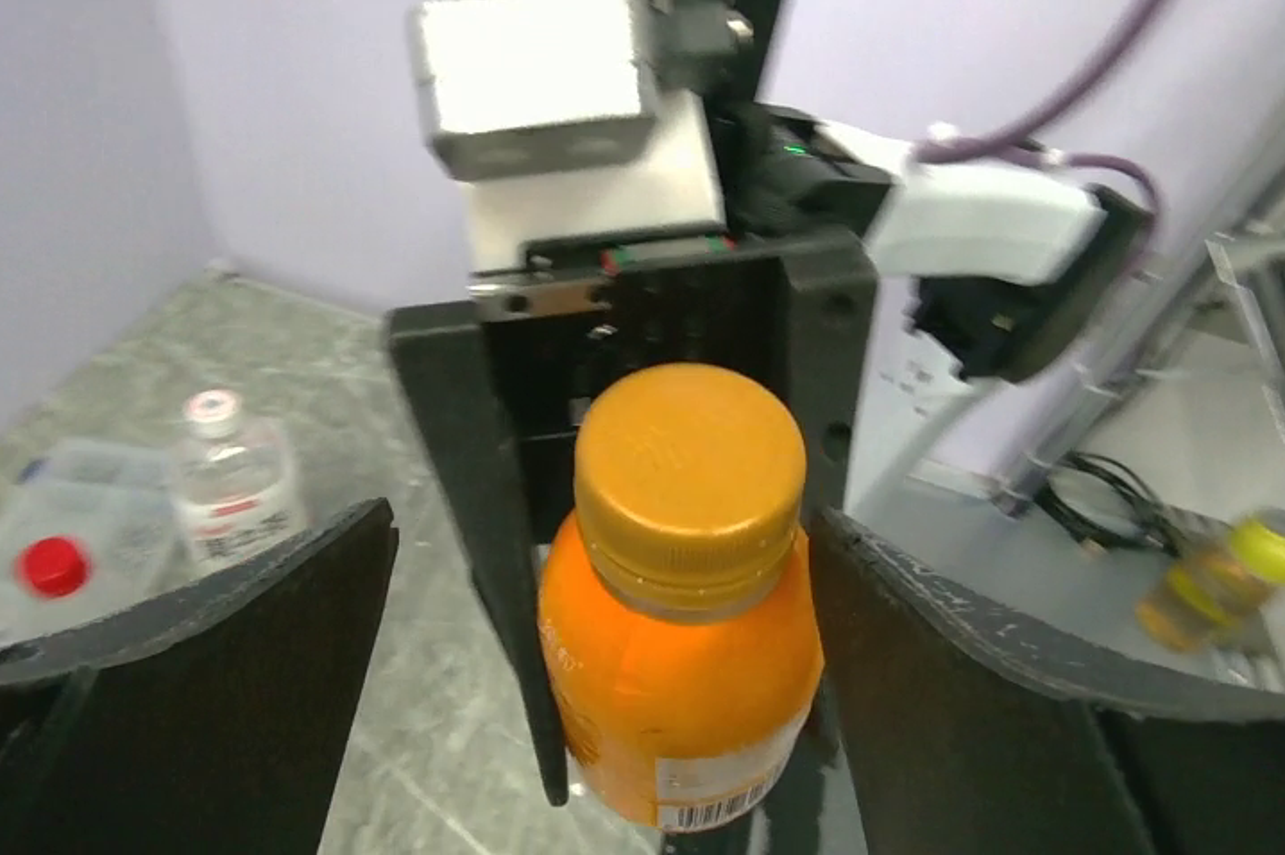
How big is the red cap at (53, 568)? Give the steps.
Physical size ≈ 3.4 cm
Edge pixels: (36, 542), (71, 594)
Size in pixels = √((71 - 36)² + (594 - 542)²) = 63 px
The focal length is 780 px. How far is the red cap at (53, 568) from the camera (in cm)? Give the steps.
Distance from the camera = focal length × physical size / size in pixels = 780 × 3.4 / 63 = 42.1 cm
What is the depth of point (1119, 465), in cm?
97.1
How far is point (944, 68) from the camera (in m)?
0.636
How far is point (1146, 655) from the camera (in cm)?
77.6
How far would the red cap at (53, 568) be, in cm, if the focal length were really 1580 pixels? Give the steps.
Distance from the camera = focal length × physical size / size in pixels = 1580 × 3.4 / 63 = 85.3 cm
